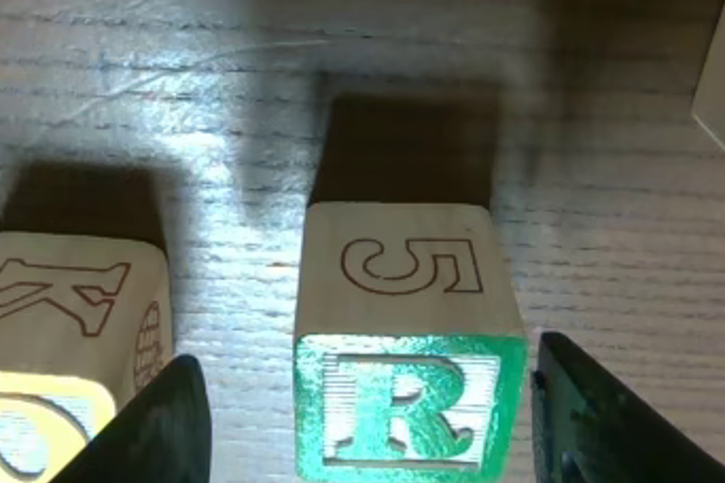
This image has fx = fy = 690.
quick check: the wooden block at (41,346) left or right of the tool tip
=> Relative to the end effector, the wooden block at (41,346) falls on the left.
